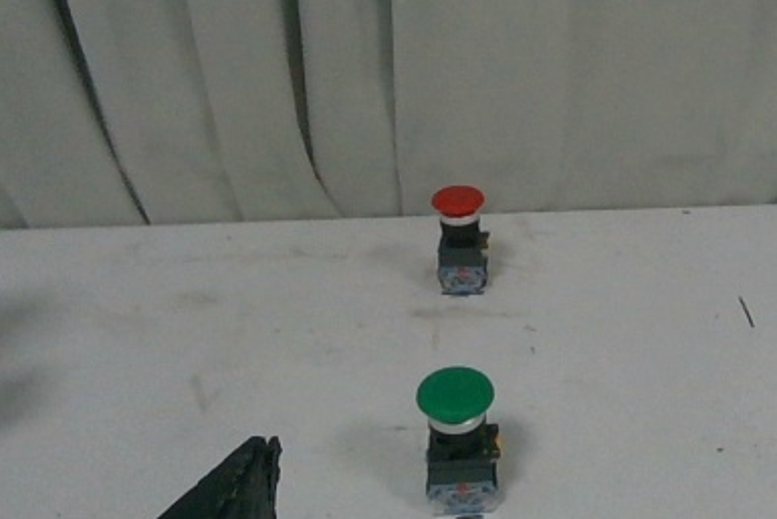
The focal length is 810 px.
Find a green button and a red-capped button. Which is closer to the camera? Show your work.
Green button: at (455, 392), depth ~ 39.3 cm
Red-capped button: at (455, 200), depth ~ 57.5 cm
Comparison: 39.3 < 57.5
Closer to the camera: green button
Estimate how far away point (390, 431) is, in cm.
48.0
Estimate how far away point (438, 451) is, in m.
0.398
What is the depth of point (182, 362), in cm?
54.4
